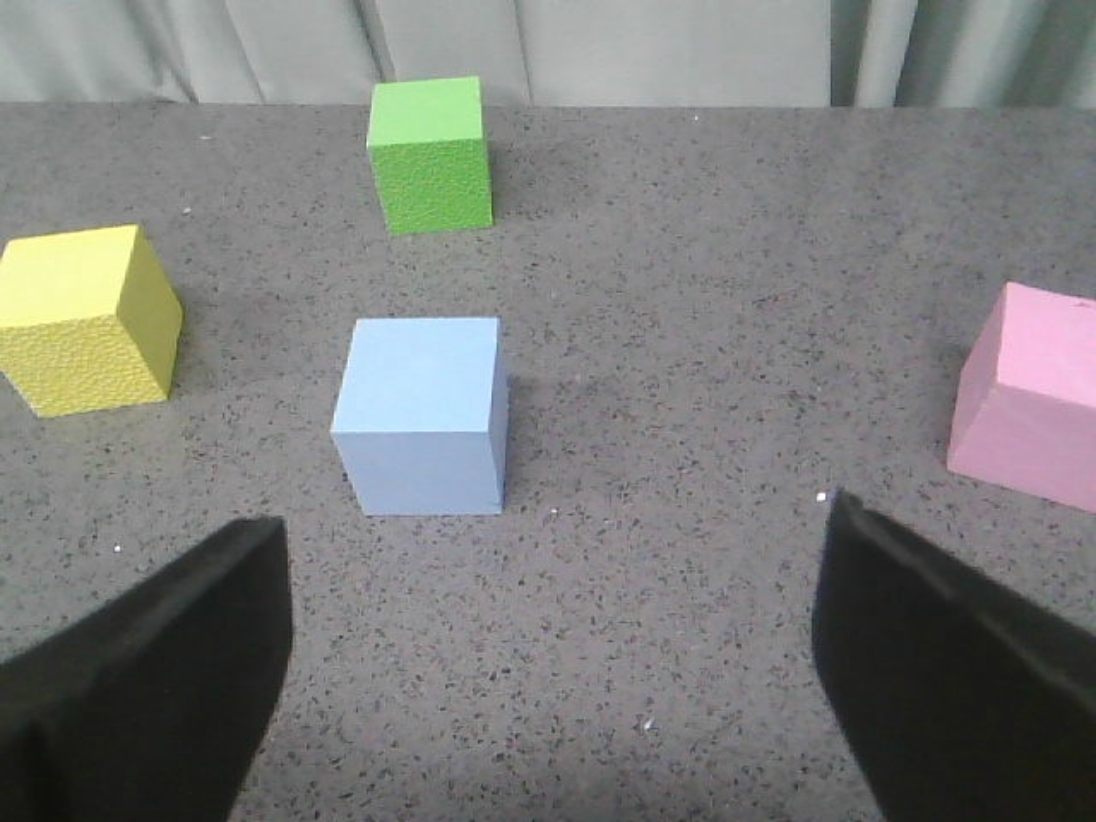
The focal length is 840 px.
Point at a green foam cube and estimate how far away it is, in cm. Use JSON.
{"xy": [428, 141], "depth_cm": 44.0}
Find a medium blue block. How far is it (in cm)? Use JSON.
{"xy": [420, 410], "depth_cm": 32.0}
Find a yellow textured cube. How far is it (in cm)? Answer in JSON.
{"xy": [89, 303], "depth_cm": 36.8}
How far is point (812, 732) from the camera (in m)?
0.295
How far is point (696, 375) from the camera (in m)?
0.405
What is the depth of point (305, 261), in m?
0.474
